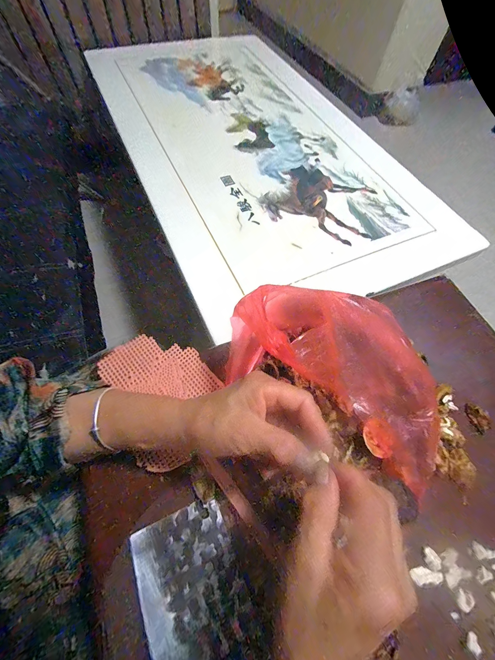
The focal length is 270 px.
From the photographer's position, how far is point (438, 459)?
11.84 inches

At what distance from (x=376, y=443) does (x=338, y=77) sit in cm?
209.1

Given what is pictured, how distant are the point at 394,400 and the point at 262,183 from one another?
0.550 m

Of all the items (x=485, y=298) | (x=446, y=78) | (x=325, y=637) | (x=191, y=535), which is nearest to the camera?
(x=325, y=637)

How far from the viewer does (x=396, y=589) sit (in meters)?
0.134

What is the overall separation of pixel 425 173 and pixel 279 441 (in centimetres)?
198.2

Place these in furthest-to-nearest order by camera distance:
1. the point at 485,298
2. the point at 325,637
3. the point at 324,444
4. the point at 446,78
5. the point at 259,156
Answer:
the point at 446,78
the point at 485,298
the point at 259,156
the point at 324,444
the point at 325,637

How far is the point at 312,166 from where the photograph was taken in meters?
0.665

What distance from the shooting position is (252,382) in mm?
216

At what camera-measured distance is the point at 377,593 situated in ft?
0.433

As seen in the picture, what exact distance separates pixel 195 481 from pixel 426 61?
2.250 m

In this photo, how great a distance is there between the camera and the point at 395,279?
52.5 centimetres

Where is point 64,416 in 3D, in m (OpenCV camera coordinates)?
(-0.170, 0.081, 0.249)

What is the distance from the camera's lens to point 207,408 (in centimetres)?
21.4

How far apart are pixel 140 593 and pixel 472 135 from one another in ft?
7.274

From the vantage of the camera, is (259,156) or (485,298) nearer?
(259,156)

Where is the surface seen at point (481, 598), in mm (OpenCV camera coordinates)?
(224, 256, 251)

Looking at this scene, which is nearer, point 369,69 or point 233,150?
point 233,150

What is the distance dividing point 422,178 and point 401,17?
756 mm

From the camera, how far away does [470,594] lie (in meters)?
0.250

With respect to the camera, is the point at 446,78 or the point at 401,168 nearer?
the point at 401,168

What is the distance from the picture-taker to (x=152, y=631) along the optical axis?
0.231 meters

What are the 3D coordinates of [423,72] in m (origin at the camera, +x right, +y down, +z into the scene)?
(0.993, -1.441, 1.482)
